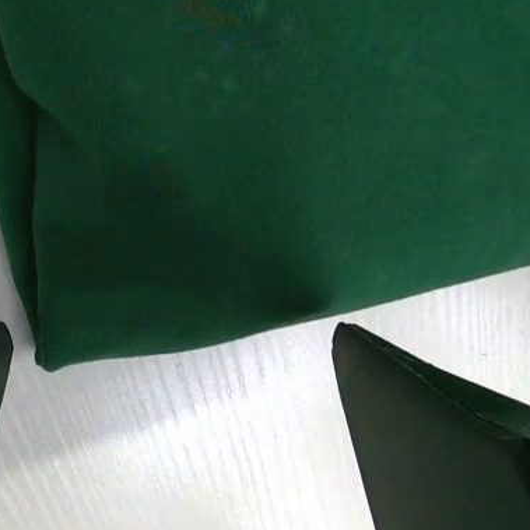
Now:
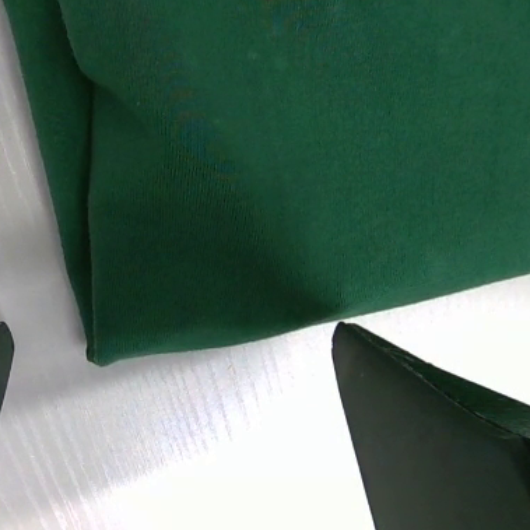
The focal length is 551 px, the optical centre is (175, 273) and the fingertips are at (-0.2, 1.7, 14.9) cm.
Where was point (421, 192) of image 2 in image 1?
[366, 209]
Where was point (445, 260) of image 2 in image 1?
[387, 272]
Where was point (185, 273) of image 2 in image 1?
[131, 287]
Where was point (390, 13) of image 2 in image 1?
[342, 33]
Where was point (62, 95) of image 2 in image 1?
[3, 111]
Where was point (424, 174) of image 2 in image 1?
[370, 192]
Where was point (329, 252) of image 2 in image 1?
[274, 267]
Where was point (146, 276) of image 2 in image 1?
[92, 289]
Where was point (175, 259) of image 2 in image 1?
[121, 275]
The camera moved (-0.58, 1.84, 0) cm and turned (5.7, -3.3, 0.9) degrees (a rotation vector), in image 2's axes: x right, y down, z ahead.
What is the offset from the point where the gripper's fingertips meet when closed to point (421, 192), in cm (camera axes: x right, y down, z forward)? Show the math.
Match in image 1: (366, 209)
Lens distortion: small
With the camera's turn undone = (366, 209) rotated by (-5.7, 3.3, -0.9) degrees = (400, 260)
Disparity in y = 260 - 192 = 68 px
Pixels from centre = 260 - 273 = -13 px
Depth = (focal length * move down - pixels from centre * move ahead) / disparity = (551 * 1.84 - (-13) * 0) / 68 = (1013.84 - 0) / 68 = 1013.84 / 68 = 14.9 cm
Right of the camera = (x - centre x) * depth / focal length = (421 - 175) * 14.9 / 551 = 6.7 cm
Down from the camera = (y - centre y) * depth / focal length = (192 - 273) * 14.9 / 551 = -2.2 cm
From the fingertips = (right, down, depth) - fingertips = (6.7, -2.2, 14.9) - (-0.2, 1.7, 14.9) = (6.9, -3.9, 0.0) cm
Between the fingers? no
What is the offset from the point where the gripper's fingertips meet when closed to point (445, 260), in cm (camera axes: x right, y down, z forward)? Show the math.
Match in image 1: (387, 272)
Lens distortion: small
With the camera's turn undone = (387, 272) rotated by (-5.7, 3.3, -0.9) degrees = (426, 324)
Disparity in y = 324 - 260 = 64 px
Pixels from centre = 324 - 273 = 51 px
Depth = (focal length * move down - pixels from centre * move ahead) / disparity = (551 * 1.84 - 51 * 0) / 64 = (1013.84 - 0) / 64 = 1013.84 / 64 = 15.8 cm
Right of the camera = (x - centre x) * depth / focal length = (445 - 175) * 15.8 / 551 = 7.7 cm
Down from the camera = (y - centre y) * depth / focal length = (260 - 273) * 15.8 / 551 = -0.4 cm
From the fingertips = (right, down, depth) - fingertips = (7.7, -0.4, 15.8) - (-0.2, 1.7, 14.9) = (7.9, -2.1, 0.9) cm
Between the fingers? no
